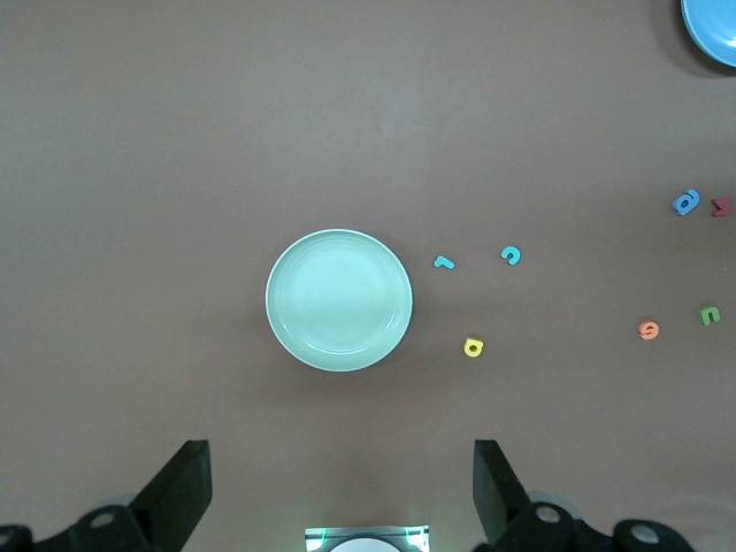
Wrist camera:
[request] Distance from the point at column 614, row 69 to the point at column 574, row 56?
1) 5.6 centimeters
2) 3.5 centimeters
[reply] 1
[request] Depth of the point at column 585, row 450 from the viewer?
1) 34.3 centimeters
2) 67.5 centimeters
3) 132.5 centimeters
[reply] 2
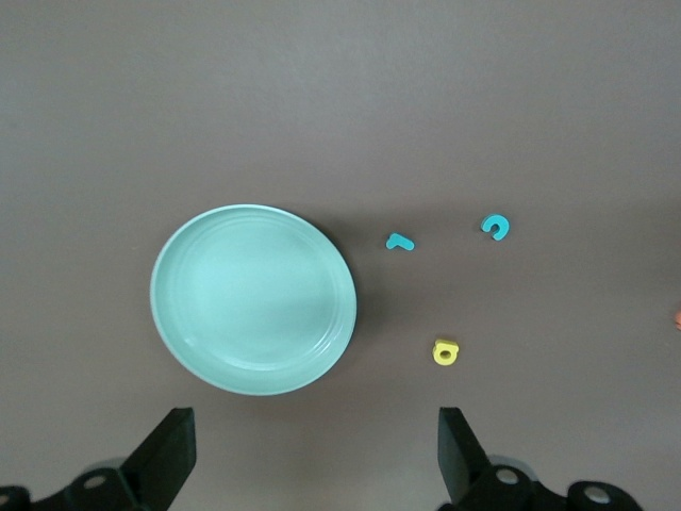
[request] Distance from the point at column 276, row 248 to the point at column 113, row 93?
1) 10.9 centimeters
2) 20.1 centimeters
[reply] 2
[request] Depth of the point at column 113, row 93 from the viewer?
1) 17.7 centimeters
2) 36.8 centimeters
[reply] 2
